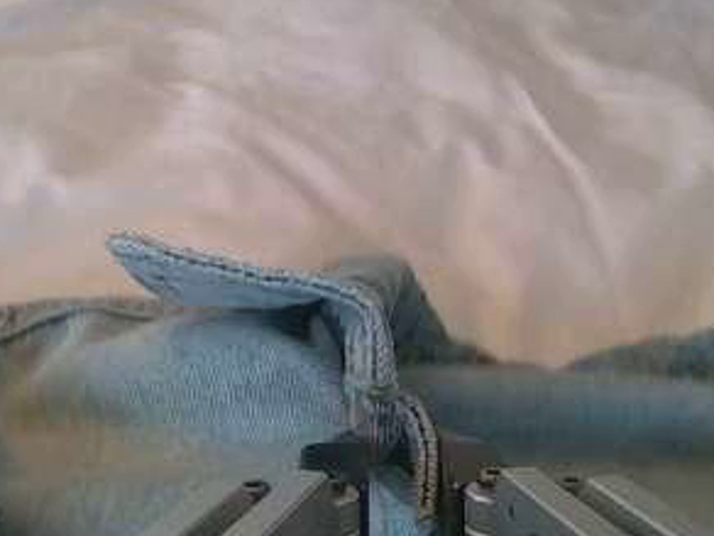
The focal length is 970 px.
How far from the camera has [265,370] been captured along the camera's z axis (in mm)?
272

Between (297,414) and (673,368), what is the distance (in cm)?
17.5

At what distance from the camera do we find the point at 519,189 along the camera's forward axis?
0.509m

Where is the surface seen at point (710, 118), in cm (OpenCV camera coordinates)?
(24.1, -10.2, 65.8)

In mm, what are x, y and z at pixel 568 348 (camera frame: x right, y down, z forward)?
(92, 35, 425)

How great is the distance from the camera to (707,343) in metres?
0.379

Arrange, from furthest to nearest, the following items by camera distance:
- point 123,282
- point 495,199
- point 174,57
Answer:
point 174,57
point 495,199
point 123,282

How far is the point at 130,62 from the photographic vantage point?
581 mm

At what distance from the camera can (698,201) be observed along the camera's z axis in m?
0.541

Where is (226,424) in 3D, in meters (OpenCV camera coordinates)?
(-0.036, 0.043, 0.266)

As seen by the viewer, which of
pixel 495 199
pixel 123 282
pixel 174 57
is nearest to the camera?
pixel 123 282

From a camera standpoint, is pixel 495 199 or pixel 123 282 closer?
pixel 123 282

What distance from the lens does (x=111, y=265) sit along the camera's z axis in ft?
1.245

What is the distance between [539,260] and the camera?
0.464 metres

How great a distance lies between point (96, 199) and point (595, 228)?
24.8 centimetres

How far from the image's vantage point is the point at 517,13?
0.924 m

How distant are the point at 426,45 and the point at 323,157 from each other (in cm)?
24.9

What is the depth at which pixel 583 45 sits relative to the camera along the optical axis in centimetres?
84.0

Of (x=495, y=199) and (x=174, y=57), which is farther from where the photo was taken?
(x=174, y=57)

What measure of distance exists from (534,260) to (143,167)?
18.9cm

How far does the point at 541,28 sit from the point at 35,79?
0.513 meters

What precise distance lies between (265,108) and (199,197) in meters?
0.126
